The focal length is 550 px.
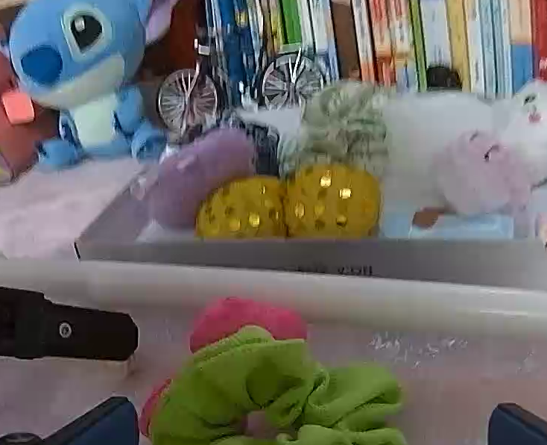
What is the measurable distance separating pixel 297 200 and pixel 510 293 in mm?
145

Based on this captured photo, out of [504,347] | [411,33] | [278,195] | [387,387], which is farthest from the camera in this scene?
[411,33]

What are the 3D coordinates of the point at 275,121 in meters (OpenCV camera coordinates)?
(0.001, -0.088, 0.478)

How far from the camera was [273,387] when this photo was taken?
17.5 centimetres

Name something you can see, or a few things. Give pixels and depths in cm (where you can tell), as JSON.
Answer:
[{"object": "white plush animal", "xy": [519, 131]}, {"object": "green scrunchie", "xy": [285, 422], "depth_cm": 17.4}]

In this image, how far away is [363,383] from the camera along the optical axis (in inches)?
7.18

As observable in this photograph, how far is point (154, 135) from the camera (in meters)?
0.513

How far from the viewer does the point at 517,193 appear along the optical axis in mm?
288

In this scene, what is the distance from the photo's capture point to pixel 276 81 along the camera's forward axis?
0.554 metres

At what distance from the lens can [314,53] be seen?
1.927 feet

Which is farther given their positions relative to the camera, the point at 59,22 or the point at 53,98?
the point at 53,98

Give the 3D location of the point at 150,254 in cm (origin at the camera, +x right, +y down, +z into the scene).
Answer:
(-6.6, 1.6, 29.4)

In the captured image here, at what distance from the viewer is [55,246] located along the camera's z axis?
15.56 inches

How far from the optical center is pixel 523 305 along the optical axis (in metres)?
0.194

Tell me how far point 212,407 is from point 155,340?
111 mm

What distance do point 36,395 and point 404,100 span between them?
11.77 inches

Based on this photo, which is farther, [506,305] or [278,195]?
[278,195]

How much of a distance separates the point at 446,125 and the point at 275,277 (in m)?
0.182
